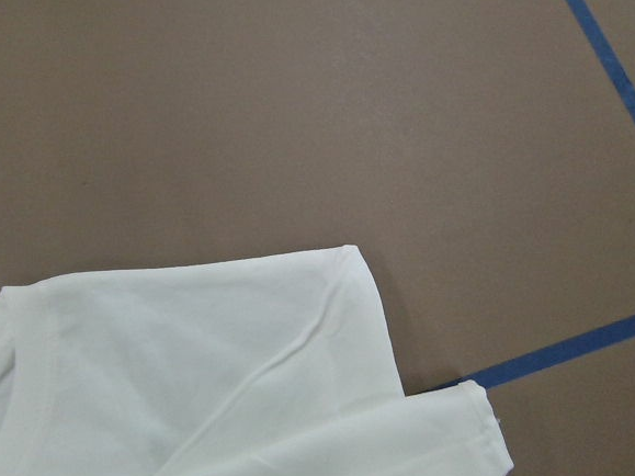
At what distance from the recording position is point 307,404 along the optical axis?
0.868 ft

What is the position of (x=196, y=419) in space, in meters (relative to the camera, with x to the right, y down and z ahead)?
(-0.064, 0.096, 0.268)

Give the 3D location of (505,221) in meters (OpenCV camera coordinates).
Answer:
(0.105, -0.009, 0.282)

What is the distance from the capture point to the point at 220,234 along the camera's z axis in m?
0.297

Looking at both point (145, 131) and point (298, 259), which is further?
point (145, 131)

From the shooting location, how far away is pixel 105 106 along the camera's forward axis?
328mm

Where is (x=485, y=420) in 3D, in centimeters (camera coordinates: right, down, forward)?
(8.3, 9.1, 25.0)

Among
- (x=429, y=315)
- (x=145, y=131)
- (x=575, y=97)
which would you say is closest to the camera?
(x=429, y=315)

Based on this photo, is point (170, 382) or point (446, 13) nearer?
point (170, 382)

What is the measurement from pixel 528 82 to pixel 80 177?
27.9 cm

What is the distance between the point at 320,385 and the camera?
0.266 m

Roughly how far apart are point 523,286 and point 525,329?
0.023 m

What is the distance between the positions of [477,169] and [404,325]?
10.0 cm

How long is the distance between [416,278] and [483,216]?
5.2 cm

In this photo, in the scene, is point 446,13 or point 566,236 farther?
point 446,13

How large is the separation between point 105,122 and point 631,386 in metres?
0.336

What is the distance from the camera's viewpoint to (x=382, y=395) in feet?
0.854

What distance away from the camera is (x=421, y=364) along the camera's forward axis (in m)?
0.267

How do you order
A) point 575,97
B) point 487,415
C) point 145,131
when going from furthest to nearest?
point 145,131 → point 575,97 → point 487,415

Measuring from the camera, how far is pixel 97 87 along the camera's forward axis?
333 mm

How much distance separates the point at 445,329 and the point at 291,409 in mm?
92

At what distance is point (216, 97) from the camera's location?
0.322m

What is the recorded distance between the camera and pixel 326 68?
0.319 meters
